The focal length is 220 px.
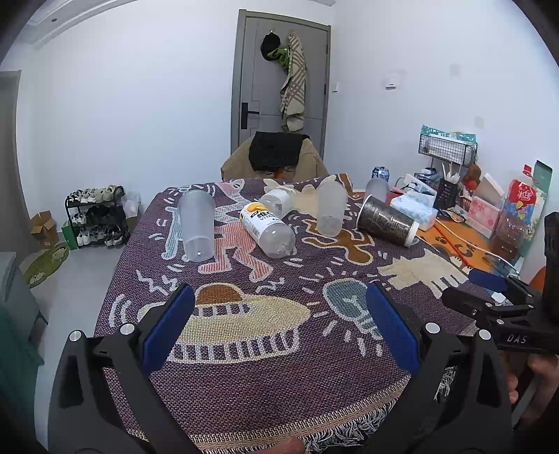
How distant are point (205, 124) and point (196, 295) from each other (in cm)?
172.2

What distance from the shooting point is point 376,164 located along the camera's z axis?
1.369m

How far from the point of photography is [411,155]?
1.058 m

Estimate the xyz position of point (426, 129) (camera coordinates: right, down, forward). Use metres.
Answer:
(0.723, -0.463, 0.802)

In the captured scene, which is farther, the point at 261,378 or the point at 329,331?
the point at 329,331

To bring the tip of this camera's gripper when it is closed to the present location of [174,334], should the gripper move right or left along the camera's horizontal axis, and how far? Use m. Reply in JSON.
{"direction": "left", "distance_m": 0.049}

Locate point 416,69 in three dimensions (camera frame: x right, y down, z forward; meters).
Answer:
(0.804, -0.906, 0.817)

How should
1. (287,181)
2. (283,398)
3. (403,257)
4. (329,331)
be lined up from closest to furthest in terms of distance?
1. (283,398)
2. (329,331)
3. (403,257)
4. (287,181)

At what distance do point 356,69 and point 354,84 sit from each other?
5.57 inches

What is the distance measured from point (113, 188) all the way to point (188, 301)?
77.24 inches

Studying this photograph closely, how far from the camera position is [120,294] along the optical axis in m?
0.238

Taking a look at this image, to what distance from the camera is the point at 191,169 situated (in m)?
1.763

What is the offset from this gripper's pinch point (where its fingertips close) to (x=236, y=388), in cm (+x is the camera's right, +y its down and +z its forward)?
(-4.5, 13.7, 4.2)

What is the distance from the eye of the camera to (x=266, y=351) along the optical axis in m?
0.218

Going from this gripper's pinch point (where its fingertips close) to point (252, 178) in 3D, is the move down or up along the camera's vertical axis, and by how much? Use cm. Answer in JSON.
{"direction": "up", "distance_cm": 18.3}

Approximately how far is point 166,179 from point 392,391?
2.021 m

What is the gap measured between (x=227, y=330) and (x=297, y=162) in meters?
1.019

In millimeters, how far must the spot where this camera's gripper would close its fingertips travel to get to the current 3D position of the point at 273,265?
240

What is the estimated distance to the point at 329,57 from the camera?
5.254 ft

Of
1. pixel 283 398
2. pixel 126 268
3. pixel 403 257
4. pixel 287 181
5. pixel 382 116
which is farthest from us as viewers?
pixel 382 116

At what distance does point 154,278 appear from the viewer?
0.304m

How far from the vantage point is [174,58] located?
124.4 centimetres

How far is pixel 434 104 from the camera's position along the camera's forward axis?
0.799 metres

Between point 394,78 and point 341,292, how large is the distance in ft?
4.638

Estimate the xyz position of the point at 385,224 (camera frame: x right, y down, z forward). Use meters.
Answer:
(0.233, 0.001, 0.433)

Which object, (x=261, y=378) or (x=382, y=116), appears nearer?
(x=261, y=378)

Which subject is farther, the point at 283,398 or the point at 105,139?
the point at 105,139
